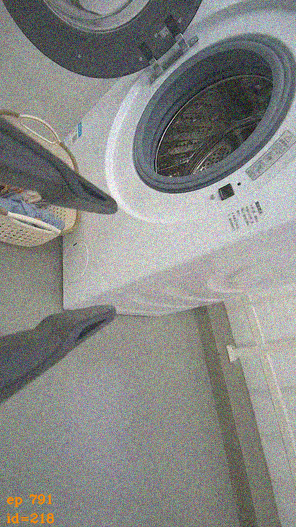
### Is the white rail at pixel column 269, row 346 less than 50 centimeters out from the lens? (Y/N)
N

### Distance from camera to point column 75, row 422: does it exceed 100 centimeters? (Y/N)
N

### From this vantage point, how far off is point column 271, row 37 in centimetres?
About 36.7 centimeters

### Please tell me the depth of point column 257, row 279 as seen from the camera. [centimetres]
About 52.4 centimeters

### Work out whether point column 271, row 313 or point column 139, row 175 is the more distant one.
Point column 271, row 313

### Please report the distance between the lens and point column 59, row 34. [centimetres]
About 47.1 centimeters

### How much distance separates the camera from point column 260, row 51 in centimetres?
About 38.2 centimeters

